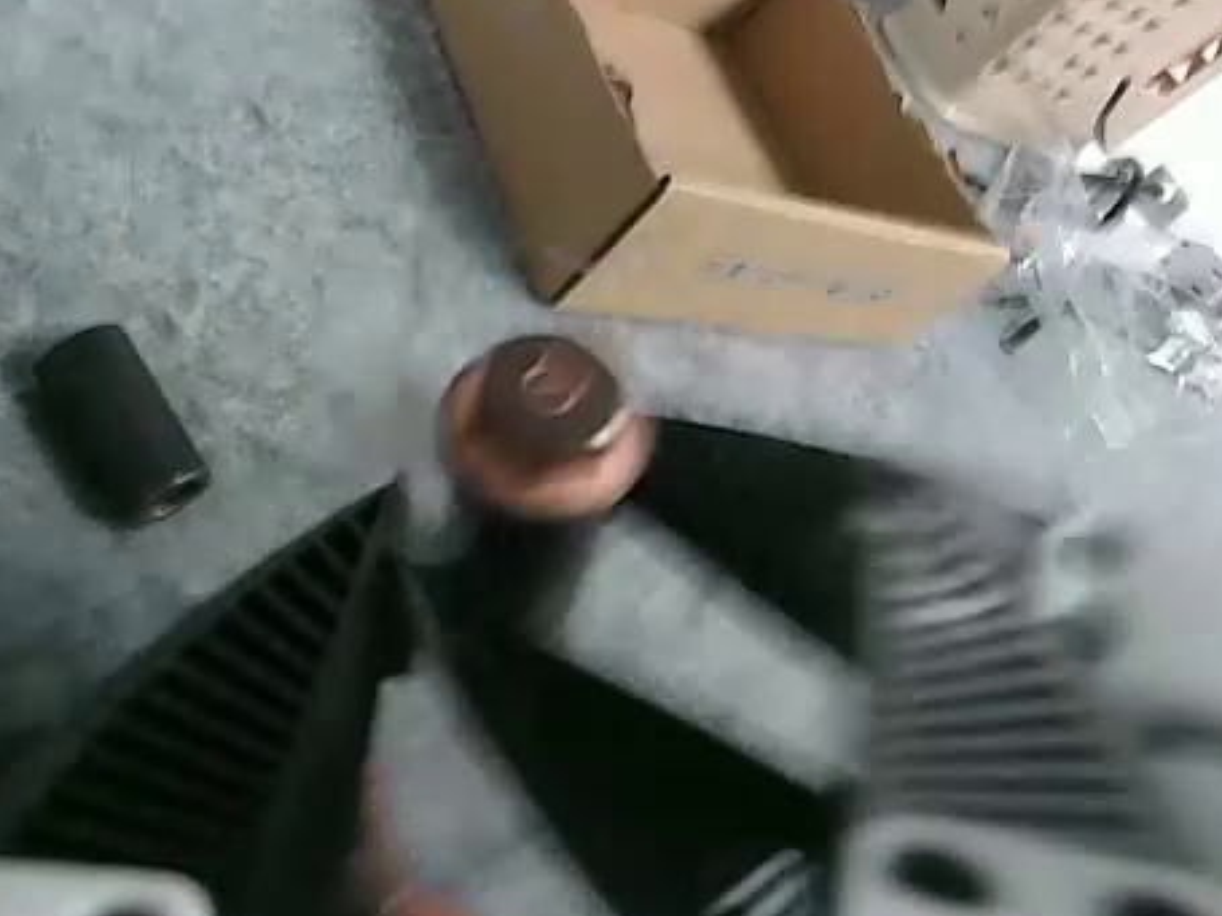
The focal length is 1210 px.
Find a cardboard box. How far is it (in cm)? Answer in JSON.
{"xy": [508, 38], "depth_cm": 33.0}
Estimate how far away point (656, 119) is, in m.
0.396
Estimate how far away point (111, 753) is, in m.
0.091
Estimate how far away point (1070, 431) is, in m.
0.413
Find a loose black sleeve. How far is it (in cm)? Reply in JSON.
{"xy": [119, 417], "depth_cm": 20.6}
